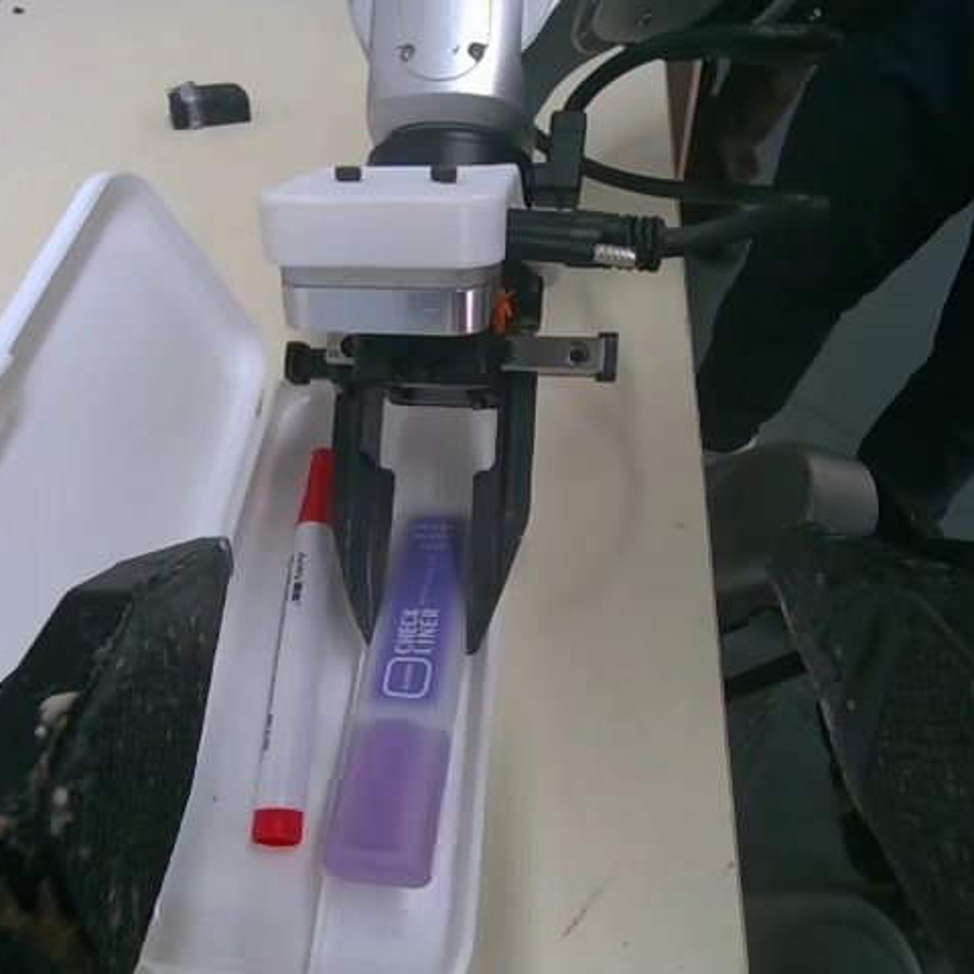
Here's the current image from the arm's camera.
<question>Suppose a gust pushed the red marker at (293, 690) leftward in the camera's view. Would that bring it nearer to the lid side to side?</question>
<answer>yes</answer>
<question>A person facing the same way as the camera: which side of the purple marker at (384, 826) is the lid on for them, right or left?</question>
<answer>left</answer>
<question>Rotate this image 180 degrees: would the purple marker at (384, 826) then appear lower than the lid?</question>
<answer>no</answer>
